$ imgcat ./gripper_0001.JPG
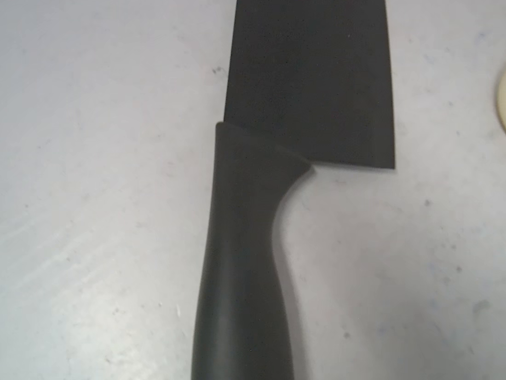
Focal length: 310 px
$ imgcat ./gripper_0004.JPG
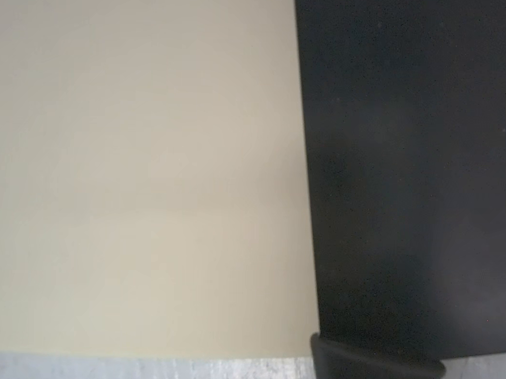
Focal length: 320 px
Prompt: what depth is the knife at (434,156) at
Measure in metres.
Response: 0.079

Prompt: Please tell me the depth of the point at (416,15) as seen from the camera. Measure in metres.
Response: 0.078

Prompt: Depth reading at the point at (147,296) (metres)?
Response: 0.107

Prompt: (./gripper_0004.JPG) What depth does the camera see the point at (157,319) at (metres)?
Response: 0.107

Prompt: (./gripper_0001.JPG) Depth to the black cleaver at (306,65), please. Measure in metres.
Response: 0.139

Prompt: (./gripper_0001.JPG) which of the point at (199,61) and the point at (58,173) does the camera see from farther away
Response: point at (199,61)

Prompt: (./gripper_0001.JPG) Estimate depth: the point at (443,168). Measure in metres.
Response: 0.132

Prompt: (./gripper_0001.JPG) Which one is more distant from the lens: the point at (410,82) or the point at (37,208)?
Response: point at (410,82)

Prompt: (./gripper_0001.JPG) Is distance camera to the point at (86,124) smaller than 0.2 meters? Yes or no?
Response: yes

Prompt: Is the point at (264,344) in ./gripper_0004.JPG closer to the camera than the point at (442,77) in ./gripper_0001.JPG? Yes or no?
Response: yes

